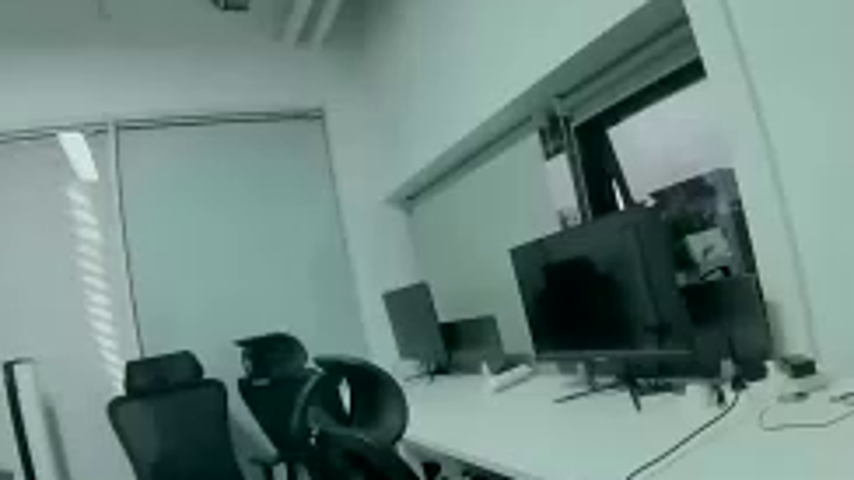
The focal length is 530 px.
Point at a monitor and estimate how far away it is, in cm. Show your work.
Pixel: (596, 289)
Edges: (583, 224), (619, 359)
Size in the image = sqrt((619 - 583)**2 + (359 - 224)**2) = 140 px
Real size ~ 36.3 cm
Depth = focal length * real size / size in the image = 530 * 36.3 / 140 = 137.4 cm
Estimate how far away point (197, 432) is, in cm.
217.7
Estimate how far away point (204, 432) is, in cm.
220.2
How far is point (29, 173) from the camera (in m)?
2.250
